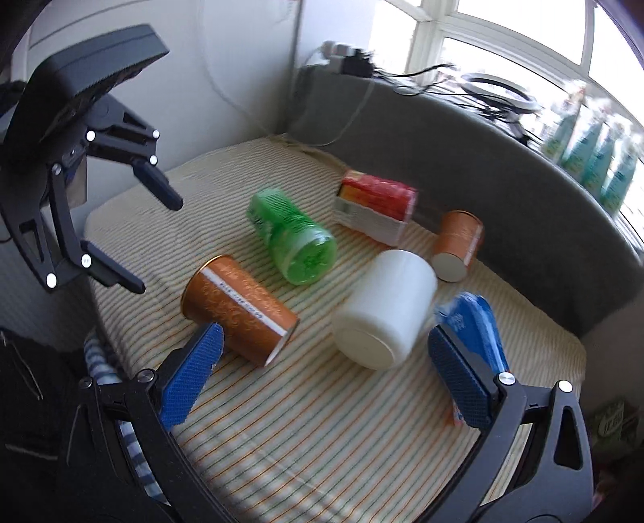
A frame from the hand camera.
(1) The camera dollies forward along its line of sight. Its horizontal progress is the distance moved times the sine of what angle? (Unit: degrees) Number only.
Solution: 43
